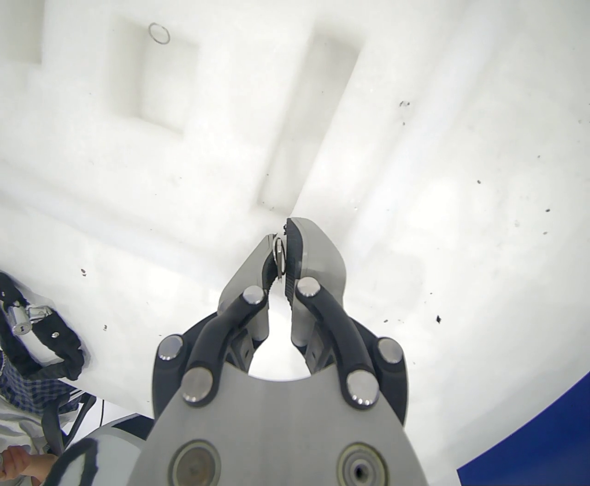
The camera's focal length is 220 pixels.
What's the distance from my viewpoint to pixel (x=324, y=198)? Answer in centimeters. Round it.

15 centimeters

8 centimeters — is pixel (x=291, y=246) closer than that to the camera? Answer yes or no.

No

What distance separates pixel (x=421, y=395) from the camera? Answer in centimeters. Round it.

22 centimeters

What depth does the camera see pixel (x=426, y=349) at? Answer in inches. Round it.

8 inches

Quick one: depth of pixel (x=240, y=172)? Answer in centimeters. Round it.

14 centimeters

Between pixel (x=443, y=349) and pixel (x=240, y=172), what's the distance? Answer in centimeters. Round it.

23 centimeters

